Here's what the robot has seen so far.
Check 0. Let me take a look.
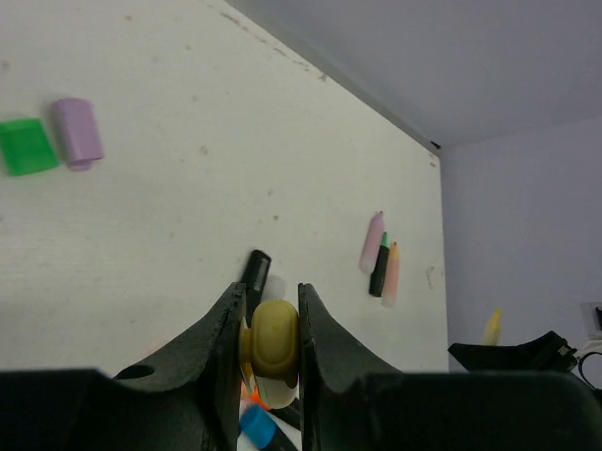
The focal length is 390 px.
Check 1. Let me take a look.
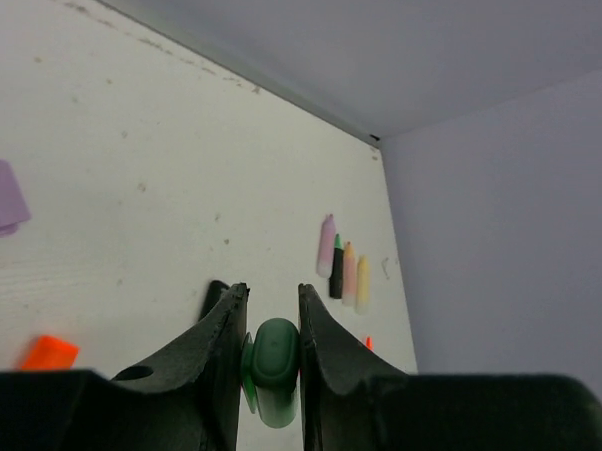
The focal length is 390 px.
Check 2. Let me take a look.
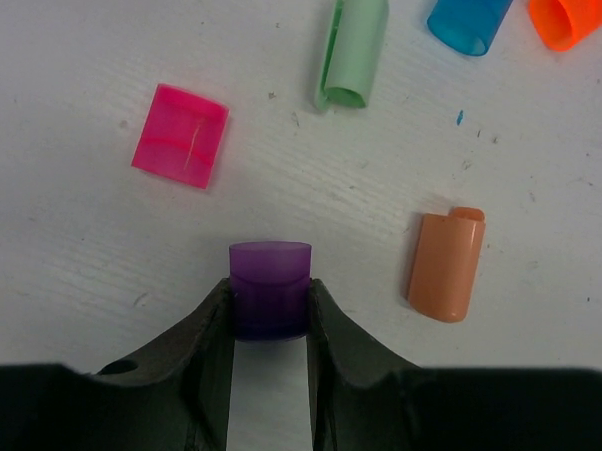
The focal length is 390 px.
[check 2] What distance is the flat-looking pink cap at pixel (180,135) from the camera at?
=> 5.2 in.
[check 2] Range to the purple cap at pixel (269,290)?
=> 4.9 in from the camera.
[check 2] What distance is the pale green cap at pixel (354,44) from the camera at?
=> Roughly 5.2 in.
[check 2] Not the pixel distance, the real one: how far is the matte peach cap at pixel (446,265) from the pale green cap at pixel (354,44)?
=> approx 3.3 in
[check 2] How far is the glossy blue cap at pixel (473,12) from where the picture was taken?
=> The depth is 5.7 in.
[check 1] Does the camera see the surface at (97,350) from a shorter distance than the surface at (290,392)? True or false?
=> false
